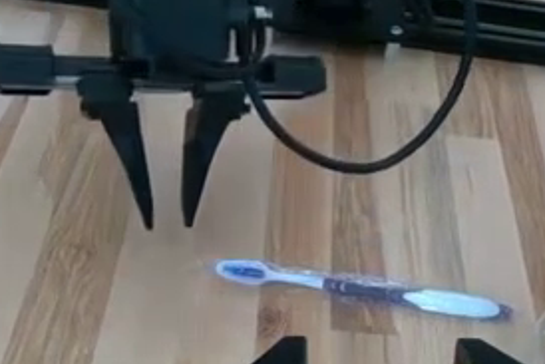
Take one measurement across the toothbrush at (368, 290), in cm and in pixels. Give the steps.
True size ≈ 18.9 cm
Opposite edges: (215, 267), (512, 312)
Apparent size = sqrt((512 - 215)^2 + (312 - 267)^2) = 300 px
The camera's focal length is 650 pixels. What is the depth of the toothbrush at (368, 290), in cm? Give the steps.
Depth = focal length * true size / apparent size = 650 * 18.9 / 300 = 40.9 cm
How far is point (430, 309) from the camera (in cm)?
40.0
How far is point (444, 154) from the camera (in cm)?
49.0
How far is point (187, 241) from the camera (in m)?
0.407
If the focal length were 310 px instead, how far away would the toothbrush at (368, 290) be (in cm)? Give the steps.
Depth = focal length * true size / apparent size = 310 * 18.9 / 300 = 19.5 cm
